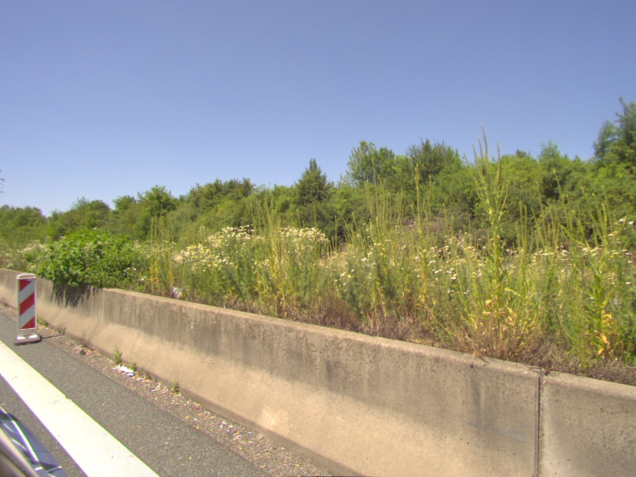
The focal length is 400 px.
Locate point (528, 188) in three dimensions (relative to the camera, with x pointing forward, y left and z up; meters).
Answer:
(24.07, -13.12, 3.02)

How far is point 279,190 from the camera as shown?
1779 inches

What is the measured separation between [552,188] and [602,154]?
5.42m

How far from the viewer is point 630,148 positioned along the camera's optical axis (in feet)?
76.1

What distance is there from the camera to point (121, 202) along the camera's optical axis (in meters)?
77.0

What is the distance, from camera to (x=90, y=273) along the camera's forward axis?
6505 millimetres

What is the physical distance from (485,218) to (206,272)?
23823mm

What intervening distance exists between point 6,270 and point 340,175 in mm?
42323

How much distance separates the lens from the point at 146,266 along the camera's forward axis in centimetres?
613

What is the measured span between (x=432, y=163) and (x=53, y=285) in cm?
2916

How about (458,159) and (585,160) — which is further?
(458,159)

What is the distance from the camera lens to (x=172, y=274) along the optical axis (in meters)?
5.42

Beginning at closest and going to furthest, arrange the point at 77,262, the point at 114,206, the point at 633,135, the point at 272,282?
the point at 272,282 → the point at 77,262 → the point at 633,135 → the point at 114,206

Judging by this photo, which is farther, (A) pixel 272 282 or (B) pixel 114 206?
(B) pixel 114 206

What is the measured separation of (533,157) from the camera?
89.8 ft

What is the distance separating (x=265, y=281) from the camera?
450 cm

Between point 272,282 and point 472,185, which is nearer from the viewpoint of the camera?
point 272,282

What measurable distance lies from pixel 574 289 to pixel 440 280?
94cm

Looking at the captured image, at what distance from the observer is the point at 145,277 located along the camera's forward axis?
611 cm

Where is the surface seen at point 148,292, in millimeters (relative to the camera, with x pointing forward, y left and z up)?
(5777, 2414, -751)

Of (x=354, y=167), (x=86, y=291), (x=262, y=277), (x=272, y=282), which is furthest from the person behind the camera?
(x=354, y=167)

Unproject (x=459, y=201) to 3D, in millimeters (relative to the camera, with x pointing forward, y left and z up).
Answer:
(28537, -10396, 2641)

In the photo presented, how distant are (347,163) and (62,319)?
45392 millimetres
